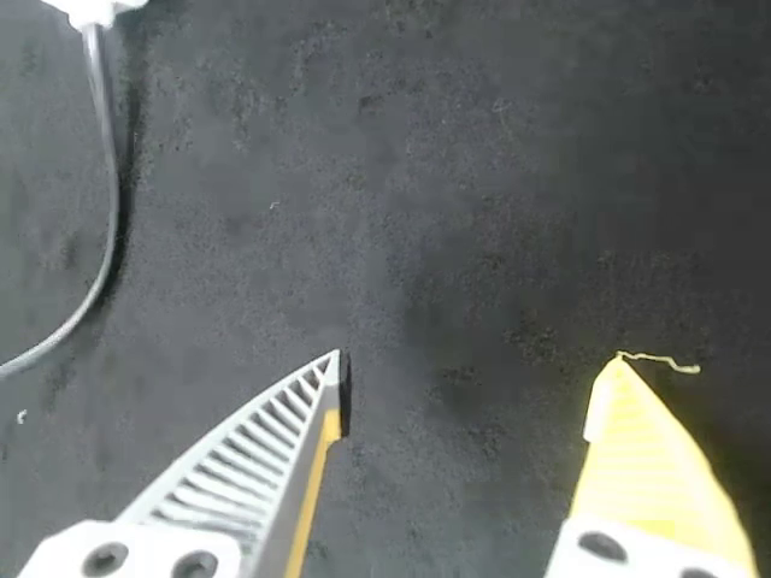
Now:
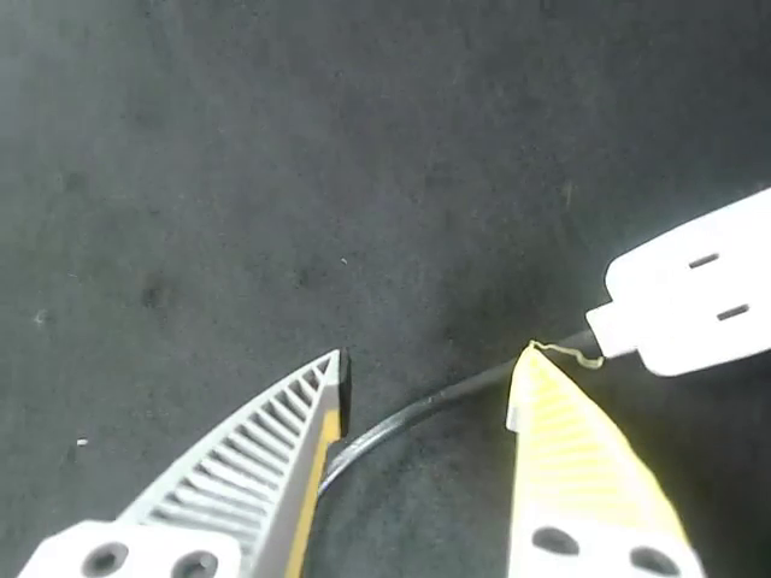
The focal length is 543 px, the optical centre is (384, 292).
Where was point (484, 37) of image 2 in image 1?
out of view
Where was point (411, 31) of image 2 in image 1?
out of view
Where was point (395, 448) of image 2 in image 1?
hidden
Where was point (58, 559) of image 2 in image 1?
on the gripper
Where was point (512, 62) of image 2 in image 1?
out of view
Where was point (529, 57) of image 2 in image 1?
out of view
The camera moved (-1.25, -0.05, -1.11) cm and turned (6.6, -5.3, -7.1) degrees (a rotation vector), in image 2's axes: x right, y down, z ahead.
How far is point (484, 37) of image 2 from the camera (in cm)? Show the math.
In image 1: out of view, so can't triangulate
Estimated depth ≈ 18.1 cm
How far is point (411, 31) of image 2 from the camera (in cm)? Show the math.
In image 1: out of view, so can't triangulate
Estimated depth ≈ 19.5 cm
